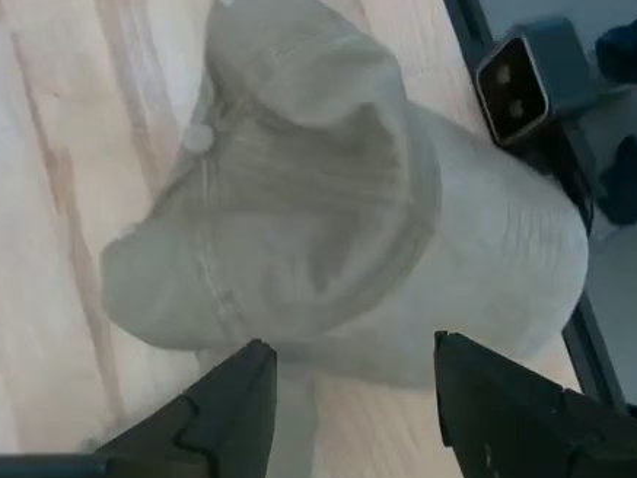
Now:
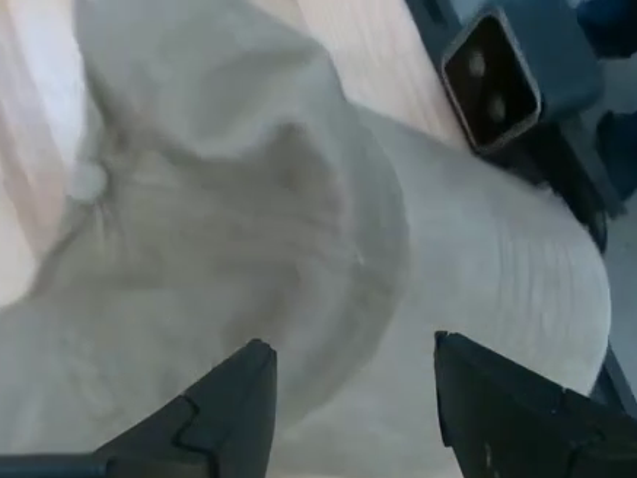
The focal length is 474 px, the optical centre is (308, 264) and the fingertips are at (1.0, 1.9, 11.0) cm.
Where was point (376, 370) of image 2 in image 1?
[411, 286]
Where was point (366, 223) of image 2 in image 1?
[414, 179]
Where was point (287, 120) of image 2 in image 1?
[365, 102]
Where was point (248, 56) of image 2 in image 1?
[339, 53]
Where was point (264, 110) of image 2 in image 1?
[348, 94]
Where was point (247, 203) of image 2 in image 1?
[321, 164]
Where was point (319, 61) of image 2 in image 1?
[389, 63]
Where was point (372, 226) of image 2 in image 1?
[418, 181]
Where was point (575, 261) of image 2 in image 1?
[564, 228]
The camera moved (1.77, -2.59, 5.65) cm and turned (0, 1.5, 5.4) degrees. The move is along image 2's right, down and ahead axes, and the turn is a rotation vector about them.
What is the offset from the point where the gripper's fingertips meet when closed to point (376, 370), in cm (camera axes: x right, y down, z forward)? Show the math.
In image 1: (411, 286)
Lens distortion: small
Without the rotation = (411, 286) rotated by (0, -1.5, -5.4) degrees = (400, 277)
Shift in y = 277 - 370 = -93 px
Pixels from centre = 277 - 264 = 13 px
Depth = (focal length × move down - pixels from centre × move ahead) / shift = (474 × (-2.59) - 13 × 5.65) / (-93) = (-1227.66 - 73.45) / (-93) = -1301.11 / (-93) = 14.0 cm
Right of the camera = (x - centre x) × depth / focal length = (376 - 308) × 14.0 / 474 = 2.0 cm
Down from the camera = (y - centre y) × depth / focal length = (370 - 264) × 14.0 / 474 = 3.1 cm
Offset = (right, down, depth) - fingertips = (2.0, 3.1, 14.0) - (1.0, 1.9, 11.0) = (1.0, 1.2, 3.0) cm
If I closed now, would that point be between the fingertips? no
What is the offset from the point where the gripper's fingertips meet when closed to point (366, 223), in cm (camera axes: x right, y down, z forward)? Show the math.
In image 1: (414, 179)
Lens distortion: small
Without the rotation = (414, 179) rotated by (0, -1.5, -5.4) degrees = (393, 170)
Shift in y = 170 - 223 = -53 px
Pixels from centre = 170 - 264 = -94 px
Depth = (focal length × move down - pixels from centre × move ahead) / shift = (474 × (-2.59) - (-94) × 5.65) / (-53) = (-1227.66 - (-531.1)) / (-53) = -696.56 / (-53) = 13.1 cm
Right of the camera = (x - centre x) × depth / focal length = (366 - 308) × 13.1 / 474 = 1.6 cm
Down from the camera = (y - centre y) × depth / focal length = (223 - 264) × 13.1 / 474 = -1.1 cm
Offset = (right, down, depth) - fingertips = (1.6, -1.1, 13.1) - (1.0, 1.9, 11.0) = (0.6, -3.0, 2.1) cm
If I closed now, would that point be between the fingertips? no
